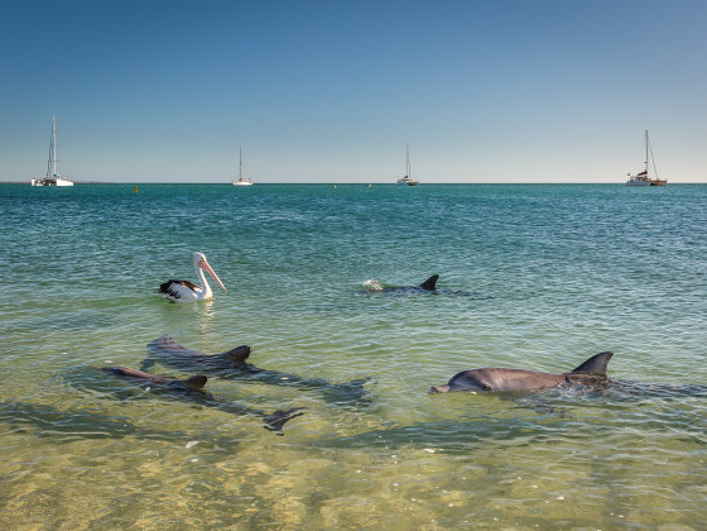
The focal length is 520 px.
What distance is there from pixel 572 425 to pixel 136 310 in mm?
10846

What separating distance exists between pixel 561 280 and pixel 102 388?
15.0 meters

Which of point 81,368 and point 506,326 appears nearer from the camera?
point 81,368

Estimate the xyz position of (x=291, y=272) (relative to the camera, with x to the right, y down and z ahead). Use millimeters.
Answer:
(-2344, 262, 19385)

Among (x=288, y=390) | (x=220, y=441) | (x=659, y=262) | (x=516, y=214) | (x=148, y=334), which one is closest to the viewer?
(x=220, y=441)

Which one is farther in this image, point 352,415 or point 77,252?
point 77,252

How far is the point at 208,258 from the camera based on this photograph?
75.8 ft

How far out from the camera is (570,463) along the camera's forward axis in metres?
5.63

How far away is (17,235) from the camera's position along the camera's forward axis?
97.1ft

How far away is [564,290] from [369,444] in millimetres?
11919

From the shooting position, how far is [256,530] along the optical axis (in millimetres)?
4509

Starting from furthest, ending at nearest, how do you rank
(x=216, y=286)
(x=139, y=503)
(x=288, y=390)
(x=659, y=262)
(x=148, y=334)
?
(x=659, y=262) → (x=216, y=286) → (x=148, y=334) → (x=288, y=390) → (x=139, y=503)

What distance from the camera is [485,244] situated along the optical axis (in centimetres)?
2894

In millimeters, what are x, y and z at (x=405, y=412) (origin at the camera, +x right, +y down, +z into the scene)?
(711, 1997, 7017)

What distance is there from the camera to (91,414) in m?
6.88

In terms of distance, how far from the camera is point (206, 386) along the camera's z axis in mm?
7850

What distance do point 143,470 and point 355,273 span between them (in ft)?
46.2

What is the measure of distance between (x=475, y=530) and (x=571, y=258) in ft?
68.7

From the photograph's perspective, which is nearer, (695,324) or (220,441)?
(220,441)

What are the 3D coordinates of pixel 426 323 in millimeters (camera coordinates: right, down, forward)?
(1701, 1348, 12121)

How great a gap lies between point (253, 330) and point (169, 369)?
9.79 feet

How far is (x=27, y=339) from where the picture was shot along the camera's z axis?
408 inches

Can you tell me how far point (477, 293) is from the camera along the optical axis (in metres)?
15.5
